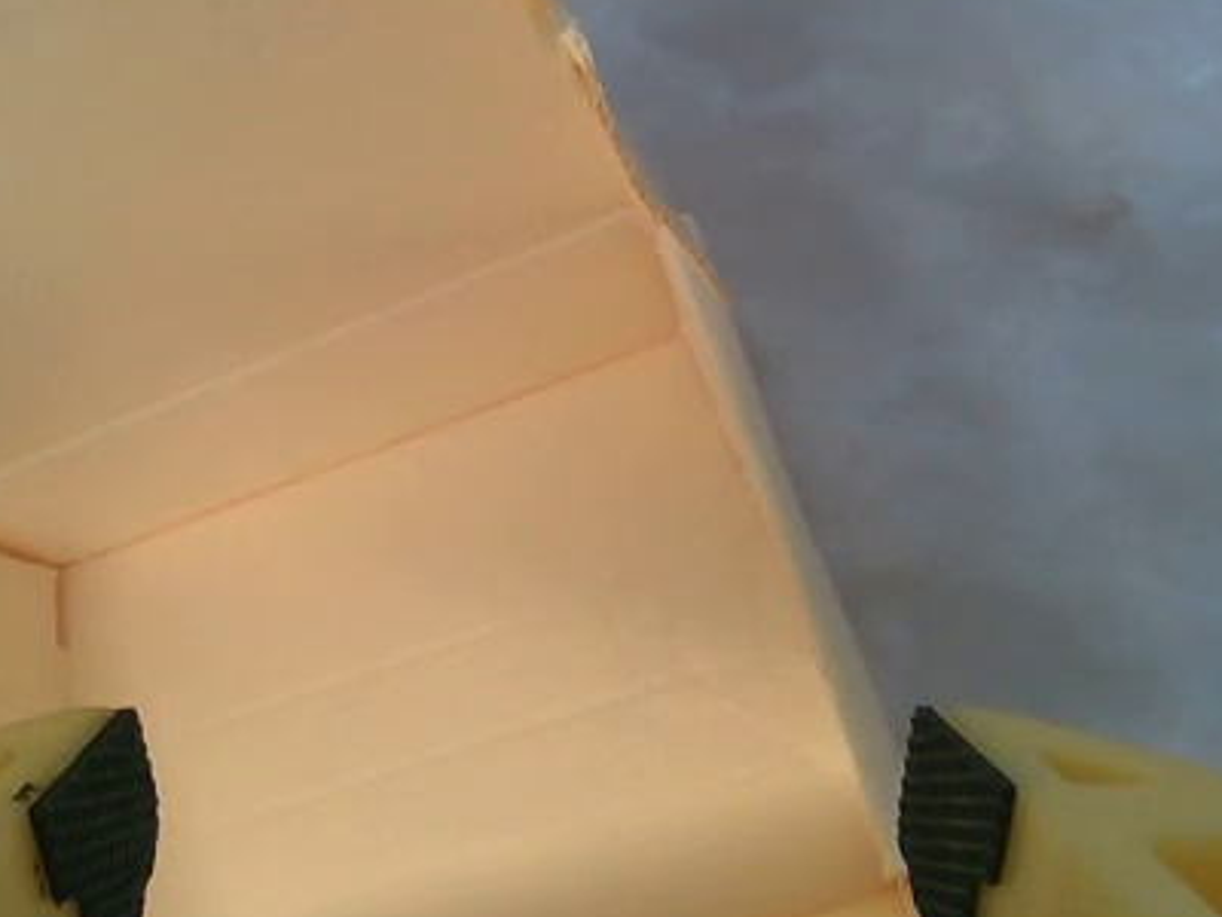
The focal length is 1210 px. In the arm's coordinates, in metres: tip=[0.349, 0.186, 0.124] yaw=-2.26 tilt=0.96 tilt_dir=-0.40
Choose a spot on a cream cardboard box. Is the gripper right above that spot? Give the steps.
Cream cardboard box: at (84, 151)
Going straight down, the gripper lands at: (807, 832)
Offset right in the image ~ -0.055 m
Offset up in the image ~ 0.070 m
Image right, in the arm's axes = (cos(yaw), sin(yaw)) = (cos(-2.26), sin(-2.26)) = (-0.636, -0.772)
Image up, in the arm's axes = (-sin(yaw), cos(yaw)) = (0.772, -0.636)
Move = offset right * image right + offset up * image up = -0.055 * (-0.636, -0.772) + 0.070 * (0.772, -0.636) = (0.089, -0.002) m
Goal = tip + move = (0.349, 0.186) + (0.089, -0.002) = (0.438, 0.184) m
Distance to move = sqrt(0.089**2 + (-0.002)**2) = 0.089 m
Lined up (within 0.02 m)? 0.089 >= 0.02, so no
